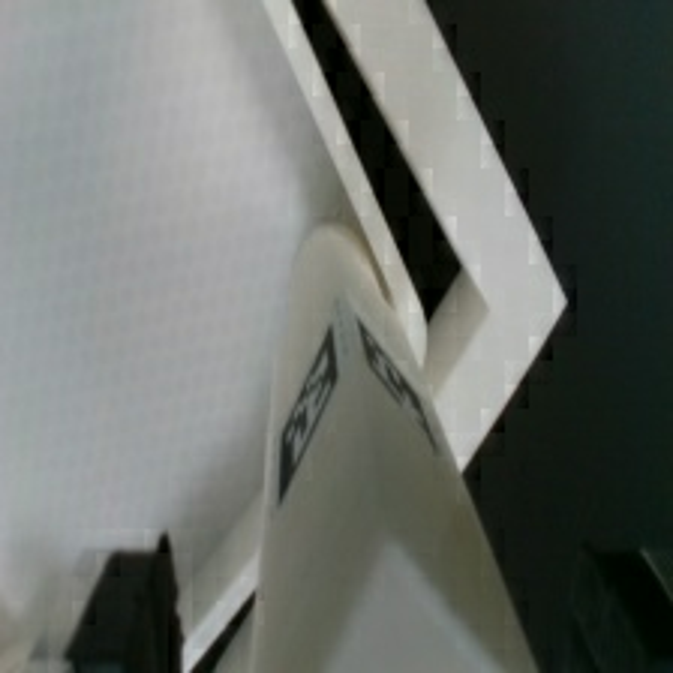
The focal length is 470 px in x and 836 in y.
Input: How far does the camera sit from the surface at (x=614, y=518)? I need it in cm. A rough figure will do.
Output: 22 cm
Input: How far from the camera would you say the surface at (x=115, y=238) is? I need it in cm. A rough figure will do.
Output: 17 cm
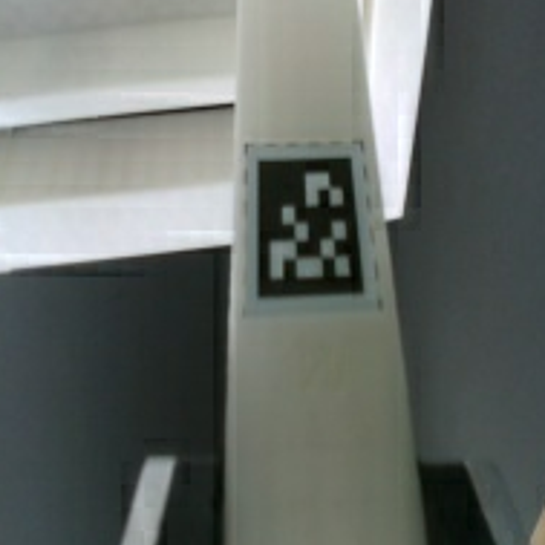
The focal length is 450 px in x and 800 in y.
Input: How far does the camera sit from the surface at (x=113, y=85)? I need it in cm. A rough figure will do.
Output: 17 cm
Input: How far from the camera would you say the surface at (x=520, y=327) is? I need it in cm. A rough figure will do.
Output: 28 cm
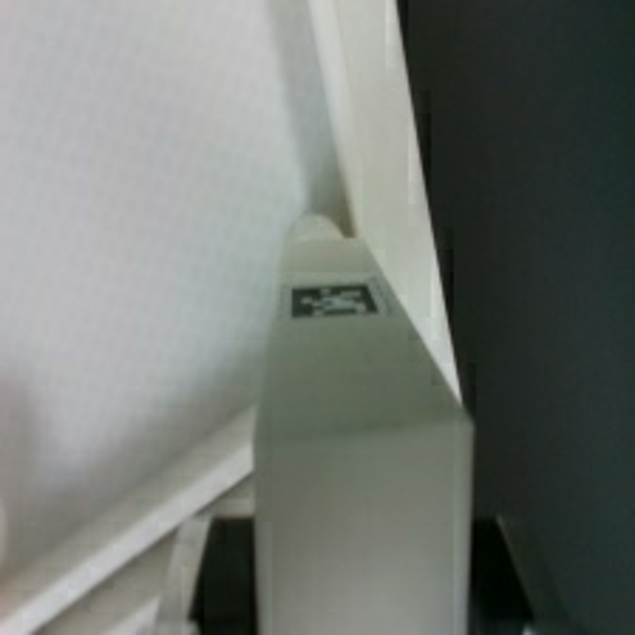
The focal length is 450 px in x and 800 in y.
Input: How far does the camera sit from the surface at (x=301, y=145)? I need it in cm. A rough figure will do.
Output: 19 cm
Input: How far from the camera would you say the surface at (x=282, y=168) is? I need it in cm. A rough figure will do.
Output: 19 cm
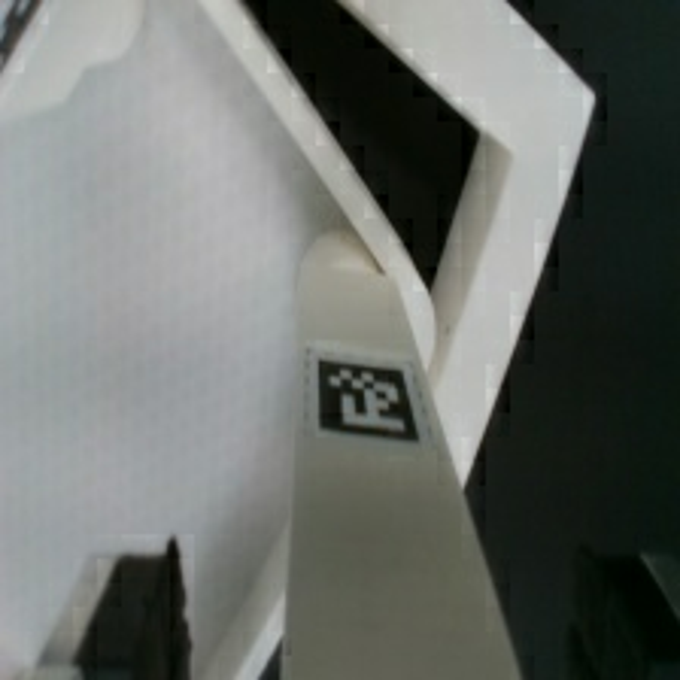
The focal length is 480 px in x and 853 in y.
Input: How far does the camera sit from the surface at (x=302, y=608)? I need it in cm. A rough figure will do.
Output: 7 cm
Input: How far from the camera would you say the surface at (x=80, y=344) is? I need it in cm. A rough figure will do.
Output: 18 cm
